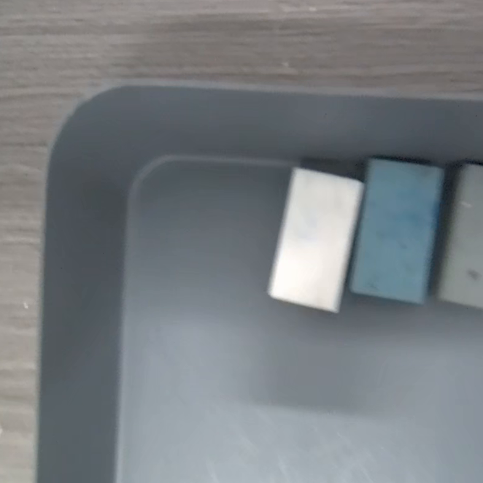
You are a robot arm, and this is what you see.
> If the blue eraser @ (x=402, y=188) were pushed sideways toward the image's nearest edge, would it go left or right?
A) left B) right
B
> Which direction, right or left, in the image should the white eraser @ (x=324, y=198) be carried to place it onto the blue eraser @ (x=402, y=188)?
A) left B) right
B
